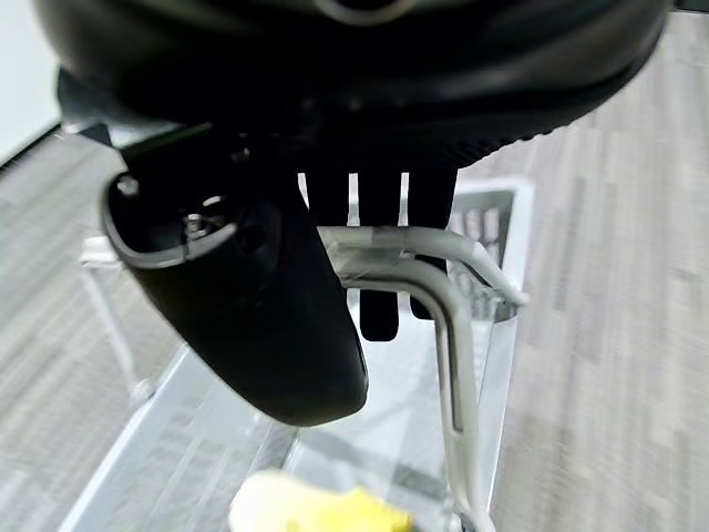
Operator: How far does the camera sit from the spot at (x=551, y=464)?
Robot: 55.9 cm
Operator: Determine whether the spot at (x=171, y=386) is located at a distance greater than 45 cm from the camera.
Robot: no
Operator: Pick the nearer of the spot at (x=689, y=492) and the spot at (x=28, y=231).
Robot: the spot at (x=689, y=492)
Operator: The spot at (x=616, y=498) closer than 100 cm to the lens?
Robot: yes
